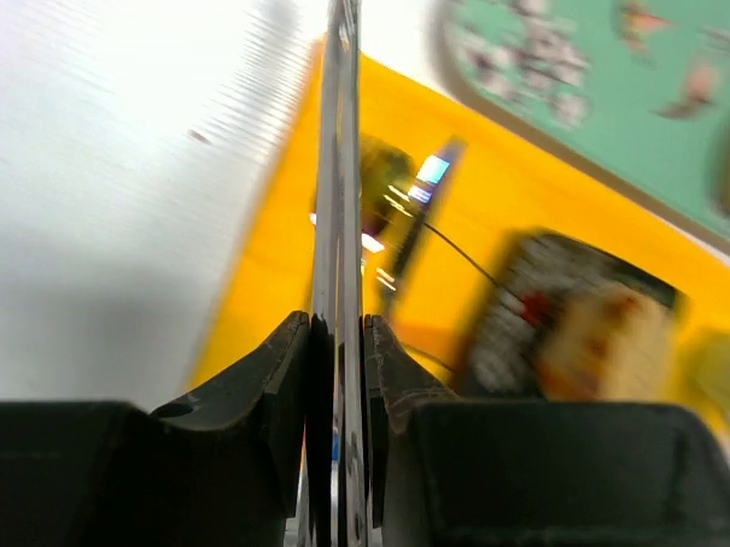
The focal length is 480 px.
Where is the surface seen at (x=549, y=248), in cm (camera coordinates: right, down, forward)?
(13.1, -1.8, 33.7)

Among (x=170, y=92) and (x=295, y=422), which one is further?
(x=170, y=92)

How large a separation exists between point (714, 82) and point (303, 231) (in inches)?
14.43

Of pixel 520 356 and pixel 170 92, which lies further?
pixel 520 356

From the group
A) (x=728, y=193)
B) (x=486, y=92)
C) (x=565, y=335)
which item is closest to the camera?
(x=486, y=92)

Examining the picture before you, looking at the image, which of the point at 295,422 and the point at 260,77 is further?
the point at 260,77

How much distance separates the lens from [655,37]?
358 mm

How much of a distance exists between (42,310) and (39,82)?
11.5cm

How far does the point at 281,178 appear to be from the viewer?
0.898 feet

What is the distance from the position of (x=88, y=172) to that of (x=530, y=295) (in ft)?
0.971

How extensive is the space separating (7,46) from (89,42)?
3.5 centimetres

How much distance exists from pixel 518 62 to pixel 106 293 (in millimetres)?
296

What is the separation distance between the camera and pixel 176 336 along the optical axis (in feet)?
0.899

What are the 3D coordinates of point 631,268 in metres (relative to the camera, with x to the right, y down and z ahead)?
(0.206, -0.004, 0.368)

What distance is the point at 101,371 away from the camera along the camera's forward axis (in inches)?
10.35

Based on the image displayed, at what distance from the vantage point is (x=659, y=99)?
1.222 ft

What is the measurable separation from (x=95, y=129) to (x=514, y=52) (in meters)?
0.261

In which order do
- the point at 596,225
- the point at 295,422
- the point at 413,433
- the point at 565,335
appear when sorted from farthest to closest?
the point at 596,225, the point at 565,335, the point at 295,422, the point at 413,433

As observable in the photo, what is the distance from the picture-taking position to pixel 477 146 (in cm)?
31.9

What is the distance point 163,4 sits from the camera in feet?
0.777

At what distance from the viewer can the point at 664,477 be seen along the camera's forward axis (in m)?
0.031

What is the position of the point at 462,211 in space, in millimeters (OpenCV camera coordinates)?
(67, -42, 325)

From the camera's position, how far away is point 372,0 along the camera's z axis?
0.275 m
